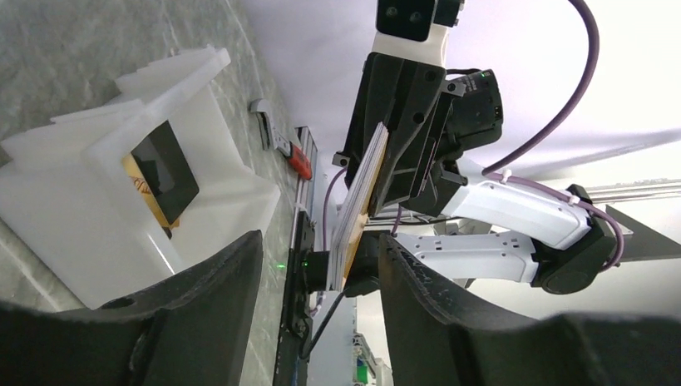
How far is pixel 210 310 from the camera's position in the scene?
8.6 cm

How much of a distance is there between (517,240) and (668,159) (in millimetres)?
674

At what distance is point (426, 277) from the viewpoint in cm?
9.5

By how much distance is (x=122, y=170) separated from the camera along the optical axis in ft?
0.450

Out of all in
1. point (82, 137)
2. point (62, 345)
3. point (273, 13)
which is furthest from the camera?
point (273, 13)

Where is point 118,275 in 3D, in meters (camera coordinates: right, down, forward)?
(-0.109, 0.040, 0.172)

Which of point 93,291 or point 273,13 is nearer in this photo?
point 93,291

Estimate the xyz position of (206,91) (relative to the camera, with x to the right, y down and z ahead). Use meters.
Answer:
(-0.104, -0.079, 0.278)

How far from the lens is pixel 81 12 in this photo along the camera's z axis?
22.0cm

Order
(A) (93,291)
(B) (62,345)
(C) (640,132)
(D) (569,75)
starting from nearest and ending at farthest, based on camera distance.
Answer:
(B) (62,345) < (A) (93,291) < (D) (569,75) < (C) (640,132)

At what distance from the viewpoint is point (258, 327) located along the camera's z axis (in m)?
0.409

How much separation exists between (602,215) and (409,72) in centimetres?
35.7

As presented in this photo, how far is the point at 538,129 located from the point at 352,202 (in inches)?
25.85

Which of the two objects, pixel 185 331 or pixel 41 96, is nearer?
pixel 185 331

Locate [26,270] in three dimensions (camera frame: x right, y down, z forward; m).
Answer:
(-0.153, 0.038, 0.170)

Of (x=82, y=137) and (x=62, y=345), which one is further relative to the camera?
(x=82, y=137)

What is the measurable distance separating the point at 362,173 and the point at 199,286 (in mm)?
118

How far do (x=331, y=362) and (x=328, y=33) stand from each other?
59.9cm

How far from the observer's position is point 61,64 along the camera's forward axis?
0.665ft

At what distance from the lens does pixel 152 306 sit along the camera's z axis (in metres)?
0.072

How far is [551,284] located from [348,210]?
424 mm

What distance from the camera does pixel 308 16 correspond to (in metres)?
0.529

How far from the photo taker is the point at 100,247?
161mm
